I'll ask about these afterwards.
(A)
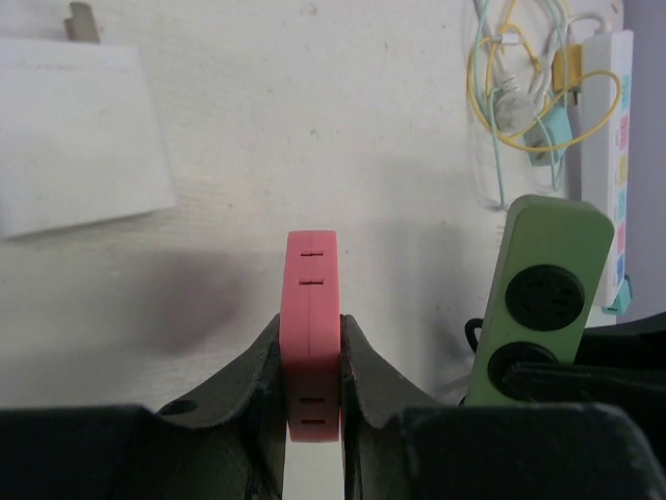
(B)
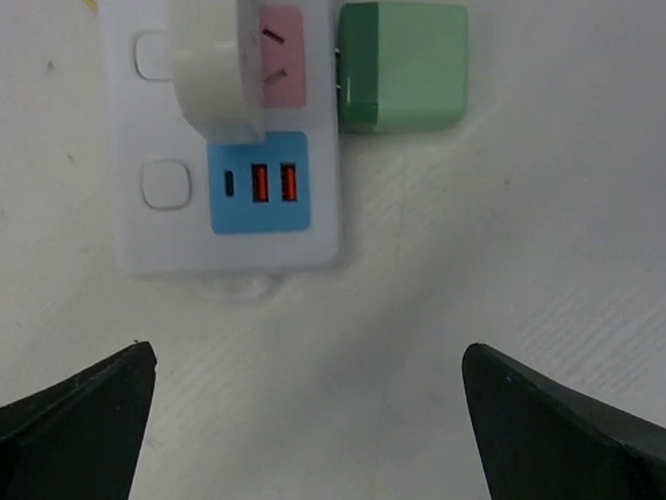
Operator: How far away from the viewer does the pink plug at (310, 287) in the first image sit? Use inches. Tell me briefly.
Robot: Maybe 4.7 inches.
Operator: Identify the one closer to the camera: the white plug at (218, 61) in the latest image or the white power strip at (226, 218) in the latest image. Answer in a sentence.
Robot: Pretty sure it's the white plug.
